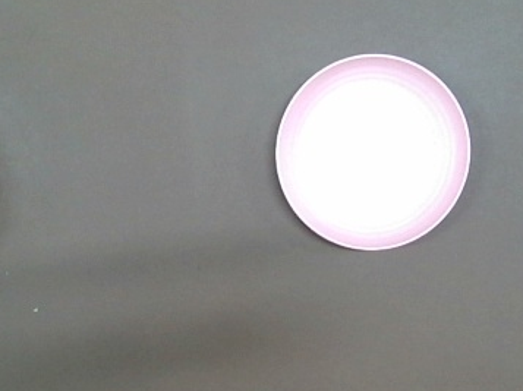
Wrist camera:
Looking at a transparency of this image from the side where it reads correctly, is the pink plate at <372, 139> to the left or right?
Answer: right
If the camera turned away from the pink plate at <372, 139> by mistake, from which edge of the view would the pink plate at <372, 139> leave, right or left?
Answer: right
